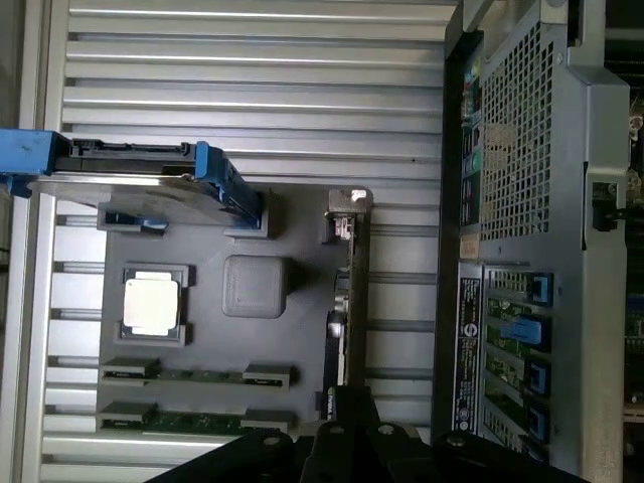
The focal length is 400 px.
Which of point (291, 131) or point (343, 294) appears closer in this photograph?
point (343, 294)

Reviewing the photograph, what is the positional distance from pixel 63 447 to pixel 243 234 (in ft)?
0.786

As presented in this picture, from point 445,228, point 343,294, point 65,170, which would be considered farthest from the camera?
point 445,228

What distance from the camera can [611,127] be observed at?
158mm

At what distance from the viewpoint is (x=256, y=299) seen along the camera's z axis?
0.184 meters

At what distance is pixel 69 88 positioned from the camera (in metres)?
0.341

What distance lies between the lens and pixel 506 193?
23.3 cm

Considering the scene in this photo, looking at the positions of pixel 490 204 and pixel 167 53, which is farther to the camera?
pixel 167 53

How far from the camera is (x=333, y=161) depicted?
0.336m

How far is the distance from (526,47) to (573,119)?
0.072m

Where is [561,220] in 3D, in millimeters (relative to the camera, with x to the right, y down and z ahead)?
(107, -11, 174)

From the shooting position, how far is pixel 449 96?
31.5 centimetres

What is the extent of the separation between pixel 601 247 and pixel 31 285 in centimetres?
40.5

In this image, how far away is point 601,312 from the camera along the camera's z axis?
0.155 m

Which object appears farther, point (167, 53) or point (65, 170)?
point (167, 53)

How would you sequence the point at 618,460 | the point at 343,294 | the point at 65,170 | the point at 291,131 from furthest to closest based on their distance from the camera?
the point at 291,131, the point at 343,294, the point at 65,170, the point at 618,460

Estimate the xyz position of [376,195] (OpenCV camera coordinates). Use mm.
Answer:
(47, -43, 334)

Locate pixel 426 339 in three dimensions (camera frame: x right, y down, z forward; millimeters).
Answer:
(87, 77, 328)

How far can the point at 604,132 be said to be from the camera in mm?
158

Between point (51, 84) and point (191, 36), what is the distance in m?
0.128

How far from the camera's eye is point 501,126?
24.4 cm

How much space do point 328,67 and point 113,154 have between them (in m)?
0.220

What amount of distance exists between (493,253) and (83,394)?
340 millimetres
